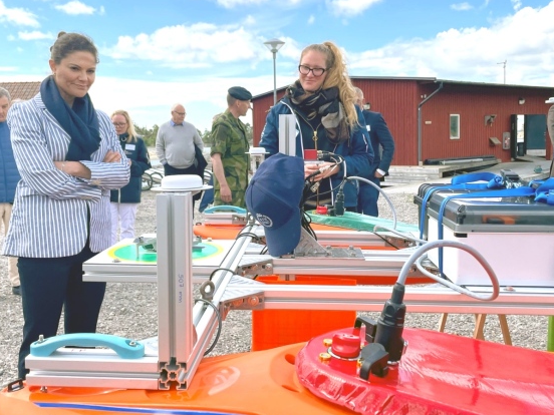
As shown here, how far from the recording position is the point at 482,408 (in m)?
1.12

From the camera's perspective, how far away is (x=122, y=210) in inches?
234

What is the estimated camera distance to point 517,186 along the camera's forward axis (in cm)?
202

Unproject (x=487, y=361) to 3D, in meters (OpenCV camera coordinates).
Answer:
(0.51, 0.37, 1.35)

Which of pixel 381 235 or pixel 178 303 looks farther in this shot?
pixel 381 235

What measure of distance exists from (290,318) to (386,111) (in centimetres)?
1832

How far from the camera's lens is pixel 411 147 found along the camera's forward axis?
19745mm

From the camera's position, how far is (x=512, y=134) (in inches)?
945

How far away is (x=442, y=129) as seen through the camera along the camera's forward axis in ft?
67.7

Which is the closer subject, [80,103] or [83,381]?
[83,381]

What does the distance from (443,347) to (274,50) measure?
13.5m

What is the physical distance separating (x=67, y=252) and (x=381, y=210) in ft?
30.7

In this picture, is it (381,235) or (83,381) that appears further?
(381,235)

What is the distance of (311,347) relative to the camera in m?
1.40

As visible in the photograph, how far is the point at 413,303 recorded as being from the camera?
1607mm

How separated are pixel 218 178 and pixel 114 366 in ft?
14.3

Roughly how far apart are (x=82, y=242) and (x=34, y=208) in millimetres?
237

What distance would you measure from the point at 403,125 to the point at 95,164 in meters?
18.3

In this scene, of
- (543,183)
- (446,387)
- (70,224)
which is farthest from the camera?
(70,224)

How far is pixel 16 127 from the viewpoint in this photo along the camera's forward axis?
222 cm

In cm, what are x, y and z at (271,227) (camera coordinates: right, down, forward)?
(-2, 7, 201)

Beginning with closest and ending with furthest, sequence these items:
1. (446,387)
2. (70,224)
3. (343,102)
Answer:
(446,387) < (70,224) < (343,102)

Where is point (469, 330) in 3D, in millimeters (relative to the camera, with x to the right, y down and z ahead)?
(1449, 925, 4159)
